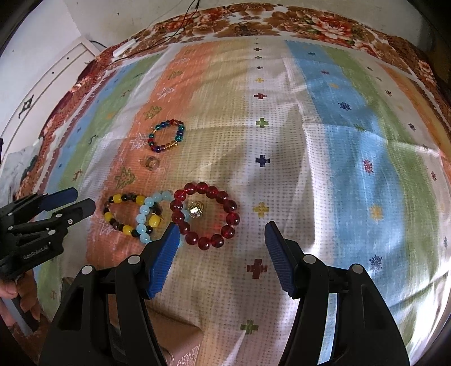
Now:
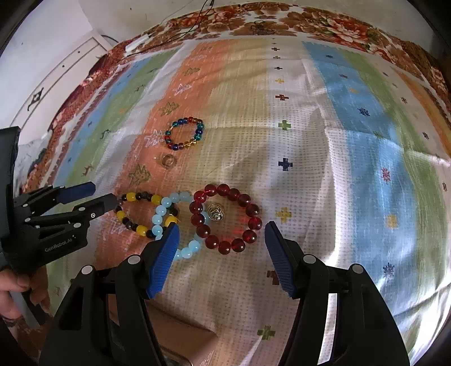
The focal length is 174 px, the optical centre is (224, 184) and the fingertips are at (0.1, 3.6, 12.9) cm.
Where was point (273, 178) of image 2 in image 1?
[250, 175]
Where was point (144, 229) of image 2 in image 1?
[129, 229]
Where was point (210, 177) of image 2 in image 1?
[190, 176]
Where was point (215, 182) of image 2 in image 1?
[194, 181]
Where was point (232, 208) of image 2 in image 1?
[211, 205]
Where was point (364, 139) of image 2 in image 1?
[344, 132]
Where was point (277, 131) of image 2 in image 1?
[255, 129]
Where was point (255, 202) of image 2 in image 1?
[233, 198]
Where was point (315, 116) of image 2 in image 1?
[293, 113]
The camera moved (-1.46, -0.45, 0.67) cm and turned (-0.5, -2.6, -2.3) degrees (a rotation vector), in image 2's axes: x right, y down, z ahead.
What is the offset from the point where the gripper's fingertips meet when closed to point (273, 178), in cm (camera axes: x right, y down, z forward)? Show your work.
Match in image 1: (250, 175)
Lens distortion: too large to triangulate
Depth ≈ 18.0 cm
Right of the camera = (x - centre x) × depth / focal length = (273 - 224) × 18.0 / 174 = 5.1 cm
Down from the camera = (y - centre y) × depth / focal length = (178 - 184) × 18.0 / 174 = -0.6 cm
From the fingertips = (right, down, depth) - fingertips = (5.1, -0.6, 18.0) - (0.1, 3.6, 12.9) = (5.0, -4.2, 5.1) cm
Is that point where the fingertips would close? no
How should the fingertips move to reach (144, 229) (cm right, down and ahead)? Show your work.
Match in image 1: (129, 229)
Lens distortion: too large to triangulate
Depth ≈ 17.9 cm
Right of the camera ≈ -9.3 cm
Down from the camera ≈ 5.2 cm
From the fingertips = (right, down, depth) - fingertips = (-9.3, 5.2, 17.9) - (0.1, 3.6, 12.9) = (-9.4, 1.6, 5.0) cm
Is that point where the fingertips would close? no
